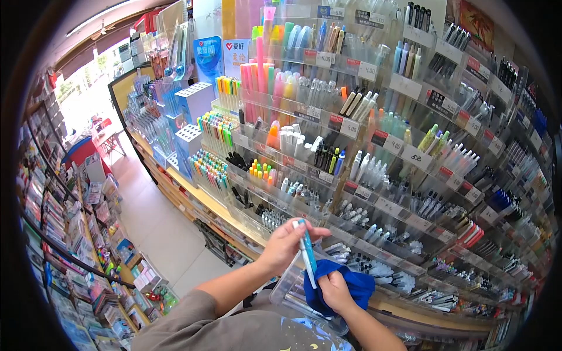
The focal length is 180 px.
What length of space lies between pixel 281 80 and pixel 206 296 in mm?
433

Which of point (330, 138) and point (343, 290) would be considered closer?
point (343, 290)

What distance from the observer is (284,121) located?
1.240 feet

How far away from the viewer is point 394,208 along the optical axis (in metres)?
0.301

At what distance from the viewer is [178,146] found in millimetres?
599

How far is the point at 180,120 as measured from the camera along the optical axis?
66.4 cm

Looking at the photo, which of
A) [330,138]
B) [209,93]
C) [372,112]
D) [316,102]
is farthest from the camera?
[209,93]

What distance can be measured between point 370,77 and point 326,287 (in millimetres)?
374

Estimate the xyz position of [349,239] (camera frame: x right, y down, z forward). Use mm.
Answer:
(126, 138, 361)

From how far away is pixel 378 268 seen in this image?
13.96 inches

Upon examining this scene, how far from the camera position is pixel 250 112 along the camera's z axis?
0.411m

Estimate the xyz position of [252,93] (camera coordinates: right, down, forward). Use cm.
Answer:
(-8.9, -18.4, 36.8)

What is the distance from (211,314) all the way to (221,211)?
430 mm

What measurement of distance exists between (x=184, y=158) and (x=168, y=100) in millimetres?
322

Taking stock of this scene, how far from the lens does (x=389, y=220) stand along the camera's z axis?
1.141 ft

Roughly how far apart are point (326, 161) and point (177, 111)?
2.372 feet

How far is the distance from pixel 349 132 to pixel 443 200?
243 mm

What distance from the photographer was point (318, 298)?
312 millimetres

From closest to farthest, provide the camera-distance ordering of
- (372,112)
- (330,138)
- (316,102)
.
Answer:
(372,112)
(316,102)
(330,138)

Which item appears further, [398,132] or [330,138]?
[330,138]

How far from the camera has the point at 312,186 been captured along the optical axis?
1.280 feet

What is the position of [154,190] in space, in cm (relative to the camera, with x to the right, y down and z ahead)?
(-180.8, 19.4, 186.9)

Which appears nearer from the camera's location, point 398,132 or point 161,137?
point 398,132
